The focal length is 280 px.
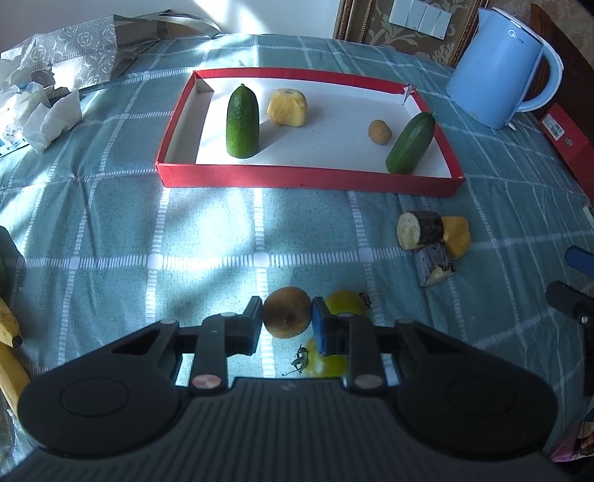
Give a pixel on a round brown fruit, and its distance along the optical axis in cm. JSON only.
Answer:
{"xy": [288, 313], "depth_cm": 13.3}

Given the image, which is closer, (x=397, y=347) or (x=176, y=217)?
(x=397, y=347)

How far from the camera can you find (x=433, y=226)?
0.723 ft

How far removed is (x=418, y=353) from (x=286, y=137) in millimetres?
268

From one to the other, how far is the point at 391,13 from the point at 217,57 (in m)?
0.451

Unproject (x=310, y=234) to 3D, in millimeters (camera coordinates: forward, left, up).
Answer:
(241, -20, 1)

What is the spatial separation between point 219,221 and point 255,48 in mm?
373

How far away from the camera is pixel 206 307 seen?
20.0 centimetres

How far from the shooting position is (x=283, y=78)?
0.334 metres

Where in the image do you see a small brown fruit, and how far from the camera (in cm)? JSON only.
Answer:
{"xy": [379, 132], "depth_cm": 29.1}

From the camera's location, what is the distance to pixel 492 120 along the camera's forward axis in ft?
1.280

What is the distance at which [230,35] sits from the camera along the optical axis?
0.448 metres

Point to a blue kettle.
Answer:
(501, 67)

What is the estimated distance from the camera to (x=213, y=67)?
0.368 meters

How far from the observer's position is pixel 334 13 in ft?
1.789

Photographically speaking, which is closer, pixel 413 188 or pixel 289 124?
pixel 413 188

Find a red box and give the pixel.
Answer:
(564,130)

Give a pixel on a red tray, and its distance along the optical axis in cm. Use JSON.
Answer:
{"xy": [308, 179], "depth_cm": 24.6}

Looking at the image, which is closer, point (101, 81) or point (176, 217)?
point (176, 217)

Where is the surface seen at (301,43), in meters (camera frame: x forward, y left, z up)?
(0.441, -0.026, 0.371)

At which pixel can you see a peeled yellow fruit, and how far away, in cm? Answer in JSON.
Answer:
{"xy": [288, 108], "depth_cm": 27.9}

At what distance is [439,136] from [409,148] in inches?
3.25

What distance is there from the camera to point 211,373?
64 millimetres
